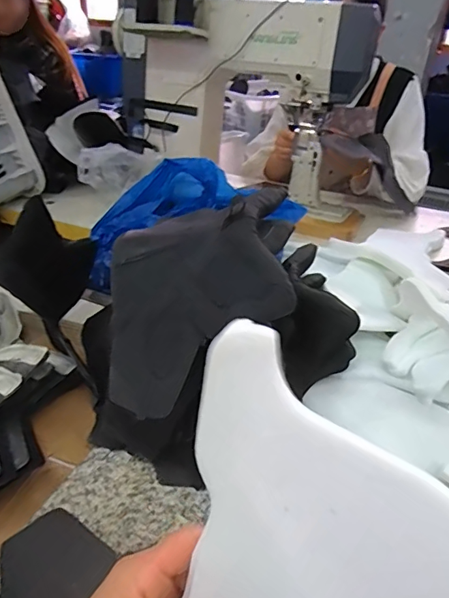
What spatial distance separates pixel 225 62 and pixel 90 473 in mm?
839

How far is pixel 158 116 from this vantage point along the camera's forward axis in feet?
3.552

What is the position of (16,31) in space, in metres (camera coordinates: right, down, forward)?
(-0.745, -0.961, 1.652)

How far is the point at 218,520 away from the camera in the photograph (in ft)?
0.744

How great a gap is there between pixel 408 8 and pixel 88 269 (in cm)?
211.6

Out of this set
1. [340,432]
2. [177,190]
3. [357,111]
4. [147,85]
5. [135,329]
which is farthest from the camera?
[357,111]

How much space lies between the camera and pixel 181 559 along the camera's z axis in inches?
9.66

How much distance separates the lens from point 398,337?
596 millimetres

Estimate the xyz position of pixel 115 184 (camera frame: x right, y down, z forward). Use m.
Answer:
(-0.247, -0.262, 1.049)

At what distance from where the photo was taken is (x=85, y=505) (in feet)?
1.623

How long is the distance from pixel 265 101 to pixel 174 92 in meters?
1.559

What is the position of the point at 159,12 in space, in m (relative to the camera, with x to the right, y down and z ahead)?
(-0.140, -0.619, 0.983)

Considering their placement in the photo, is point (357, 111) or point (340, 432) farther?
point (357, 111)

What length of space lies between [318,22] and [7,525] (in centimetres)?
96.7

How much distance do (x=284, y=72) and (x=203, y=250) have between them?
62.0cm

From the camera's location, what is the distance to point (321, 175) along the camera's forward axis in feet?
4.048

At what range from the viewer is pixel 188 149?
1109 millimetres

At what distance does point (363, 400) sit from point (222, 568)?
0.351 m

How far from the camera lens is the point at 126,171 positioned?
1040 mm

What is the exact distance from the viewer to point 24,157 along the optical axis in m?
0.980

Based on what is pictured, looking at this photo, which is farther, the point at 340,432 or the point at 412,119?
the point at 412,119

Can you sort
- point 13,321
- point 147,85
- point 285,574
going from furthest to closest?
point 147,85, point 13,321, point 285,574
